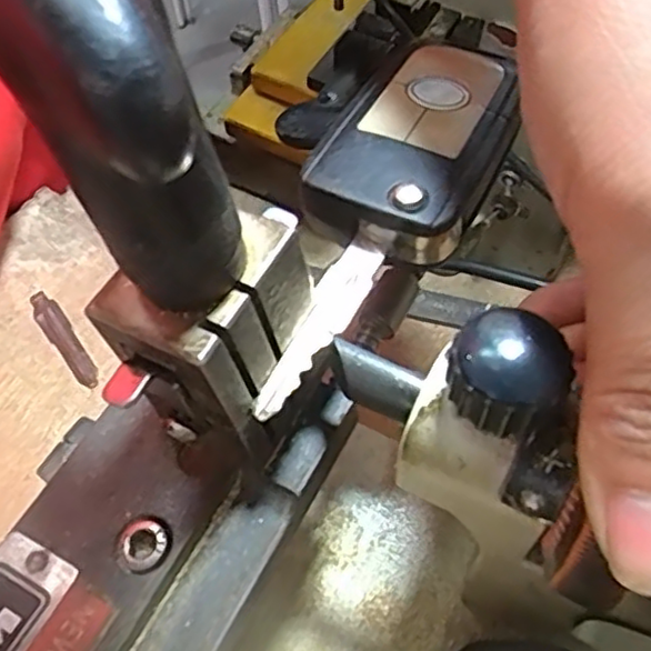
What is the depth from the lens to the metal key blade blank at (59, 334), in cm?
28.0
